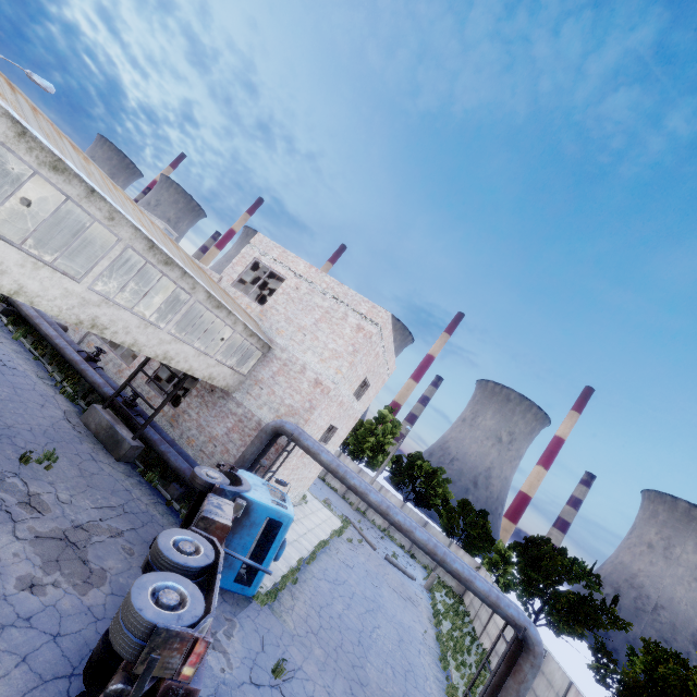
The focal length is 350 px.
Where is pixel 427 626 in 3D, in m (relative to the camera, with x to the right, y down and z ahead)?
(4.83, 17.02, 21.31)

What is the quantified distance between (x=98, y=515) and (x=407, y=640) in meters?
16.1

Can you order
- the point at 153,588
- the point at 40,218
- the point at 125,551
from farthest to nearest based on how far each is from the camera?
the point at 40,218
the point at 125,551
the point at 153,588

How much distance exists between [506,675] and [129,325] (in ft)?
54.5

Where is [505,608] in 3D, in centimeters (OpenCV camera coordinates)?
(516, 852, 1144)

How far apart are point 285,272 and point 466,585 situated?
1637 cm

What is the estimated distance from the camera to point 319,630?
13.3 metres

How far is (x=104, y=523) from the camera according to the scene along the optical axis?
10.5m

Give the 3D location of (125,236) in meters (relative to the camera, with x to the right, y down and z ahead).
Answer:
(-5.76, -2.89, 9.02)

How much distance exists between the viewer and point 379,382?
25500mm

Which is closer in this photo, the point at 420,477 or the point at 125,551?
the point at 125,551

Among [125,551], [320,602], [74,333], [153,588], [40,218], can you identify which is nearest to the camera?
[153,588]

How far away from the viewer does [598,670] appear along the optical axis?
68.1ft

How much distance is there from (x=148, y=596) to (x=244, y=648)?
6.29 m

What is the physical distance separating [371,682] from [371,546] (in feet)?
53.9

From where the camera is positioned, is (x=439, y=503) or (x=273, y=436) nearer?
(x=273, y=436)

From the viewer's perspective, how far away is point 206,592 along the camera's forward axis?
7.23 m

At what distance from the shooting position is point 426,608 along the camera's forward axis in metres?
24.3

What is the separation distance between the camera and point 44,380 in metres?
15.9

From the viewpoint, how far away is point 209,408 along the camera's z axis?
57.9 feet

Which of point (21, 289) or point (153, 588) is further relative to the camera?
point (21, 289)

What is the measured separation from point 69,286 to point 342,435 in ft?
63.5

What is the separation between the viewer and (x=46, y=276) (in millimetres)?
8047
